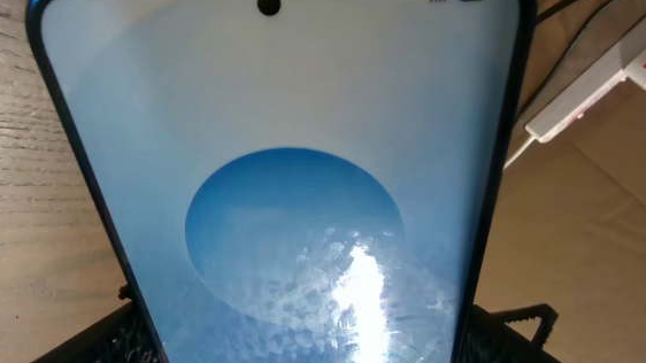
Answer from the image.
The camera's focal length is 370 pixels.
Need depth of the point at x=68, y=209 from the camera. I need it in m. 0.149
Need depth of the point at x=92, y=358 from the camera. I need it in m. 0.066
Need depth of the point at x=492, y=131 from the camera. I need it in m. 0.068
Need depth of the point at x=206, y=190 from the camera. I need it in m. 0.072
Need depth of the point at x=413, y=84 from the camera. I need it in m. 0.065
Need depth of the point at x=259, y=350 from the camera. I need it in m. 0.087
